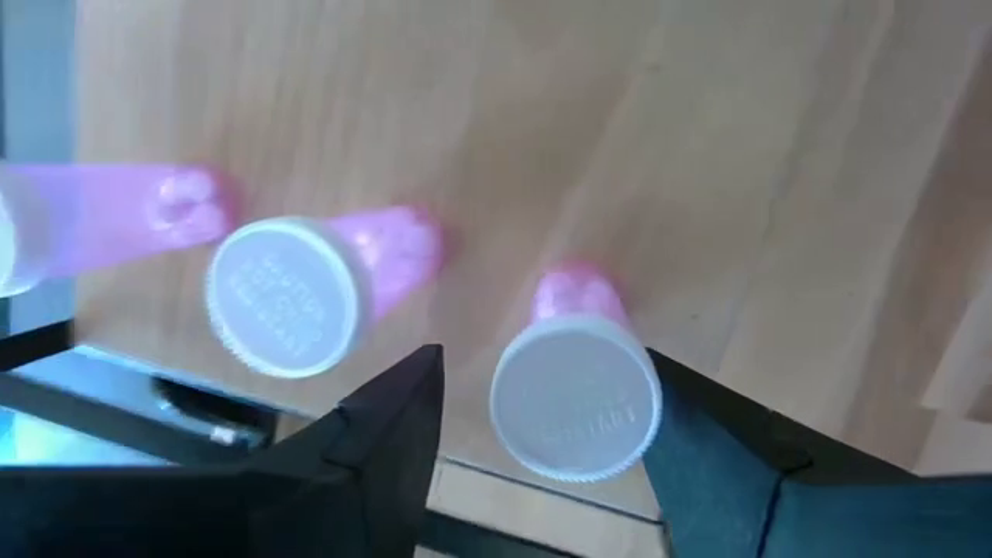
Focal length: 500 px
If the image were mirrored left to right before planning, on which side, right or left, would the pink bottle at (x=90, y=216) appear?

Right.

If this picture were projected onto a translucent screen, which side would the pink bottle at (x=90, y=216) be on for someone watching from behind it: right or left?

Right.

